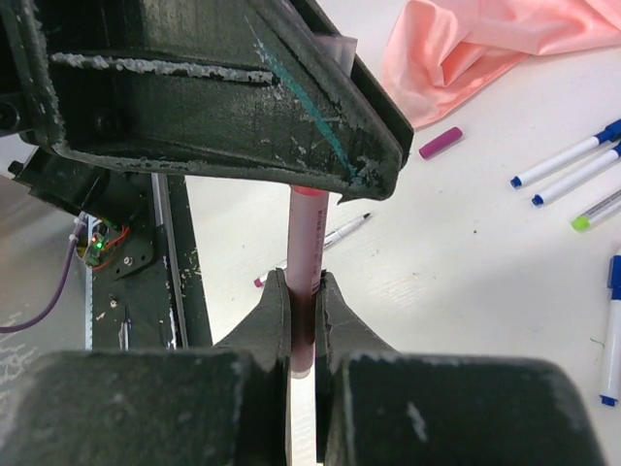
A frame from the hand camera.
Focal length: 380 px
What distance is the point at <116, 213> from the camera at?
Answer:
47.0 cm.
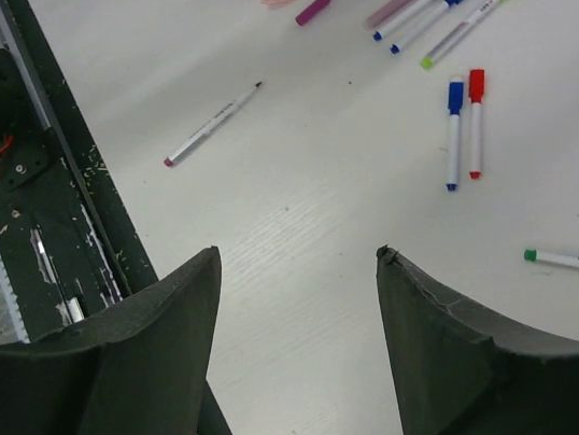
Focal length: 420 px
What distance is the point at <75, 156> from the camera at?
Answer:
50.3 cm.
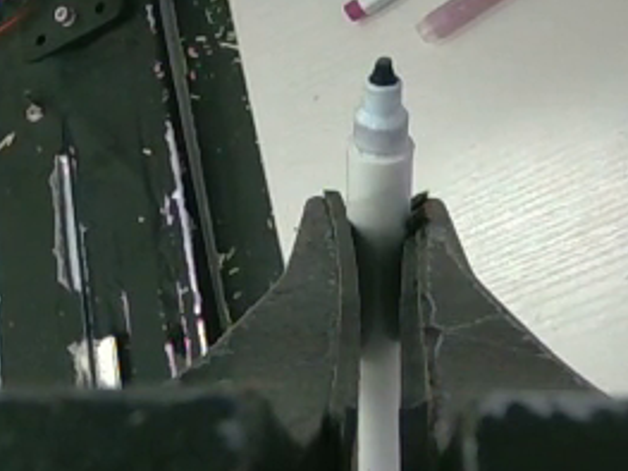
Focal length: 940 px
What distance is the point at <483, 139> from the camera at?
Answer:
37.2 cm.
